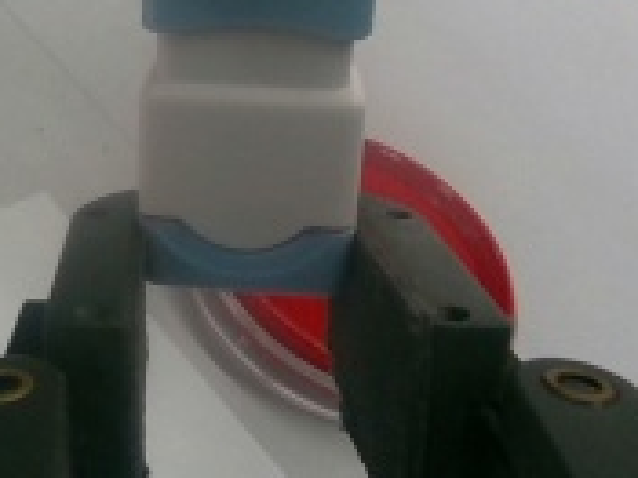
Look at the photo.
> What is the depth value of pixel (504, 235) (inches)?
9.3
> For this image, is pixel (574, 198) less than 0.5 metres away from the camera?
Yes
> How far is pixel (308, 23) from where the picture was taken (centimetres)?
8.3
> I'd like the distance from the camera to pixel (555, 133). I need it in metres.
0.286
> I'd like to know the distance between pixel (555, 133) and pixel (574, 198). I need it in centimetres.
3.2
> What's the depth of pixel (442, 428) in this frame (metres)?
0.077
